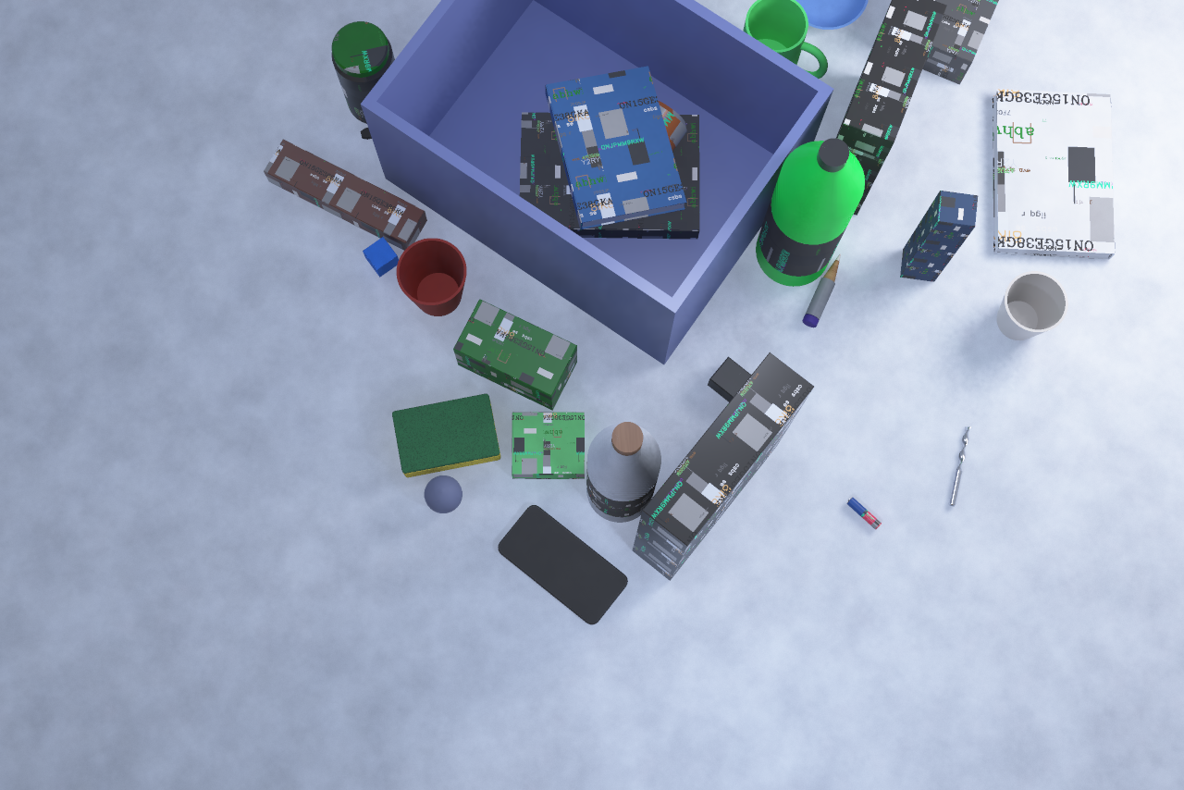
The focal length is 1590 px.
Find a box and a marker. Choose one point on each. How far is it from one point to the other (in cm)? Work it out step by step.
Box: at (548, 446), depth ≈ 178.2 cm
Marker: at (821, 296), depth ≈ 183.6 cm
Offset in the image plane ≈ 35.9 cm
Depth offset = 183.6 − 178.2 = 5.4 cm
Total distance = √(offset in the image plane² + depth offset²) = √(35.9² + 5.4²) = 36.3 cm
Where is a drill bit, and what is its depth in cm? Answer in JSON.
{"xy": [958, 469], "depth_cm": 180.3}
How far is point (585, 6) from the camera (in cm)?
185.7
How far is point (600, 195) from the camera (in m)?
1.735
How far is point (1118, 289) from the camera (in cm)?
185.9
